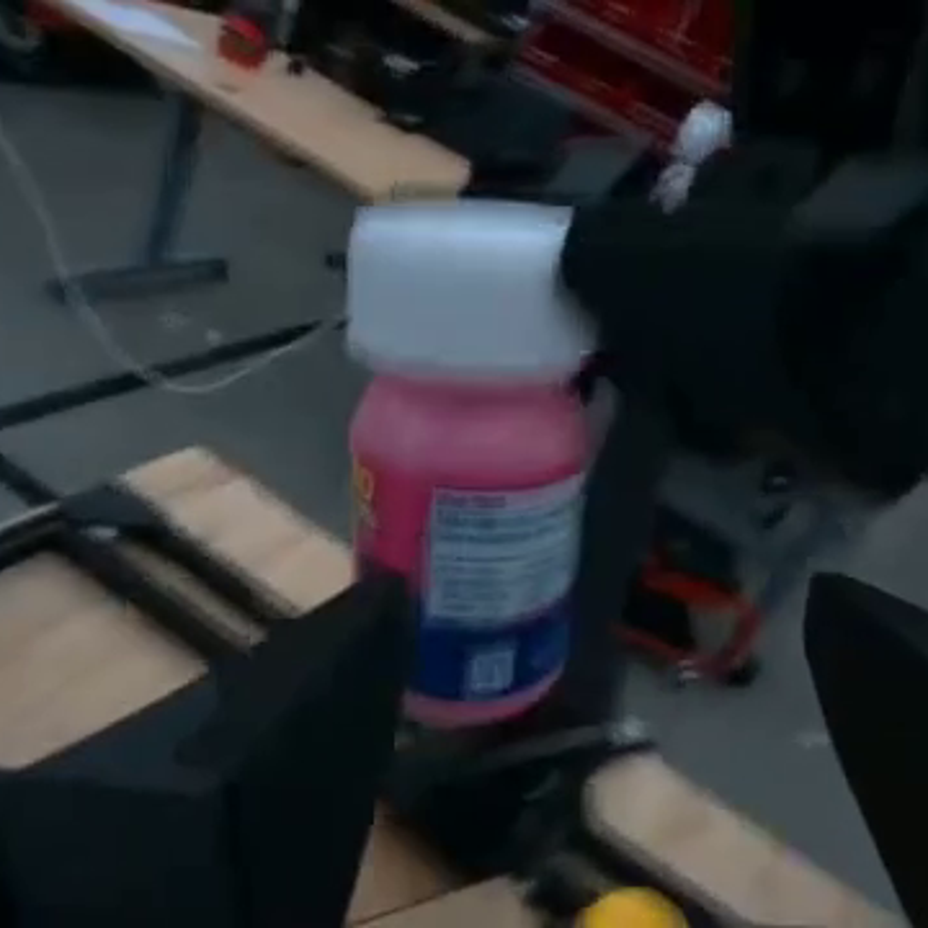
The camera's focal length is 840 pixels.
Is it true that the pink bottle near column 478, row 429 is within 2 inches of the gripper's pointing axis?
Yes.
Is the white cap near column 462, row 308 farther than 3 inches from the gripper's fingertips by straight-line distance?
No.
